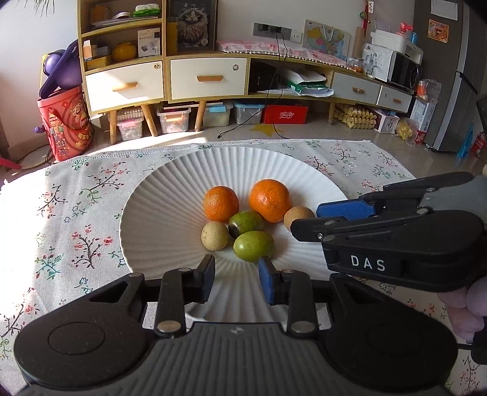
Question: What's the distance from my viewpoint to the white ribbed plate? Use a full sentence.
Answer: As far as I can tell, the white ribbed plate is 21.2 cm from the camera.

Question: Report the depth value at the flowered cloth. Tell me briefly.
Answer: The flowered cloth is at a depth of 21.5 cm.

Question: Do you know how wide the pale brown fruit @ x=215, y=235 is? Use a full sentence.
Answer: Side to side, the width of the pale brown fruit @ x=215, y=235 is about 2.5 cm.

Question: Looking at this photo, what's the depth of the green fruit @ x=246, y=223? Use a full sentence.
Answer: In this image, the depth of the green fruit @ x=246, y=223 is roughly 20.0 cm.

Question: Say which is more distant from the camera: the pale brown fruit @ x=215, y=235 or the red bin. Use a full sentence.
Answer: When the pale brown fruit @ x=215, y=235 and the red bin are compared by camera distance, the farther is the red bin.

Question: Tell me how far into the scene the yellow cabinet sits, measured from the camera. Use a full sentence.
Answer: From the viewpoint of this photo, the yellow cabinet is 86.2 cm away.

